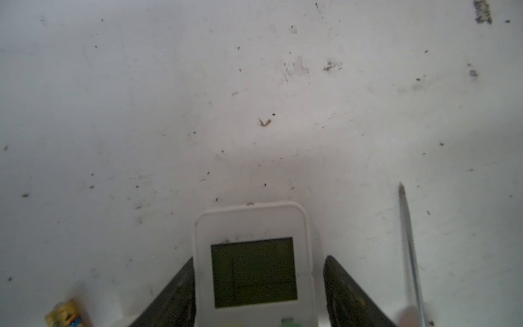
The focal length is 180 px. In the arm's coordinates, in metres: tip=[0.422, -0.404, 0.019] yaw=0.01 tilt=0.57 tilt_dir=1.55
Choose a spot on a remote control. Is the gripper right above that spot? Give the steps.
Remote control: pixel (251, 269)
Going straight down, the gripper lands at: (258, 265)
Offset right in the picture ≈ -0.003 m
Offset up in the picture ≈ 0.002 m
Picture right, in the arm's axes = (cos(yaw), sin(yaw)) = (cos(0.01), sin(0.01)) = (1.000, 0.010)
Picture up, in the arm's axes = (-sin(yaw), cos(yaw)) = (-0.010, 1.000)
Move = offset right · picture right + offset up · picture up = -0.003 · (1.000, 0.010) + 0.002 · (-0.010, 1.000) = (-0.003, 0.002) m
New position = tip + move = (0.422, -0.404) + (-0.003, 0.002) = (0.419, -0.402) m
Length of the move = √((-0.003)² + 0.002²) = 0.004 m
Lined up (within 0.02 m)? 0.004 < 0.02, so yes
